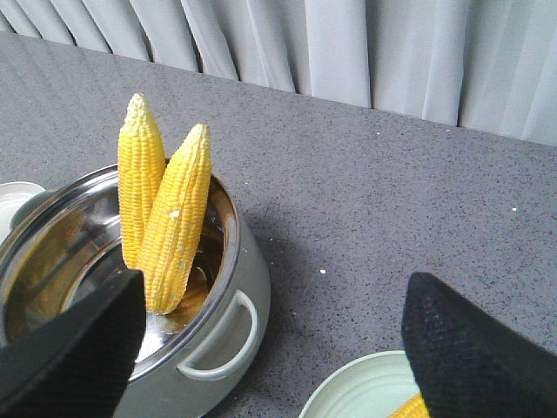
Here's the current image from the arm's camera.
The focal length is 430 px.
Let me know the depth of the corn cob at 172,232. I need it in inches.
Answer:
14.9 in
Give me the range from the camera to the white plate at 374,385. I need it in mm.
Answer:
381 mm
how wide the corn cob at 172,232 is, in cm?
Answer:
4.6 cm
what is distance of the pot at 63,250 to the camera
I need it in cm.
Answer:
44.4 cm
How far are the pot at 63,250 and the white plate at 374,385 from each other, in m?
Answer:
0.331 m
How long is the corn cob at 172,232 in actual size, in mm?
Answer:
174 mm
